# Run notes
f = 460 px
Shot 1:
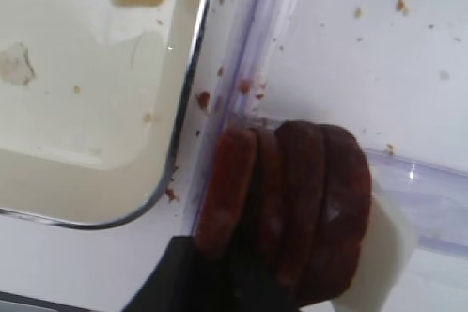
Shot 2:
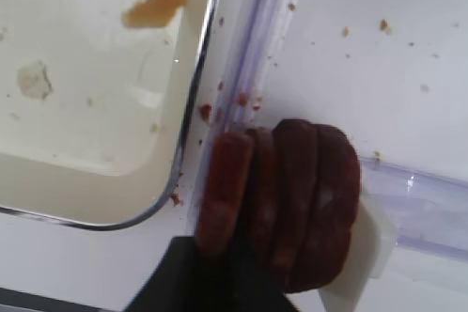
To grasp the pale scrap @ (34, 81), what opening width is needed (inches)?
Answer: 0.4 inches
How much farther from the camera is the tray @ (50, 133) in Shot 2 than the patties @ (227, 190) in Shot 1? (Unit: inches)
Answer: 2.8 inches
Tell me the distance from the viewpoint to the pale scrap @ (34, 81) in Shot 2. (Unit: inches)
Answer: 6.7 inches
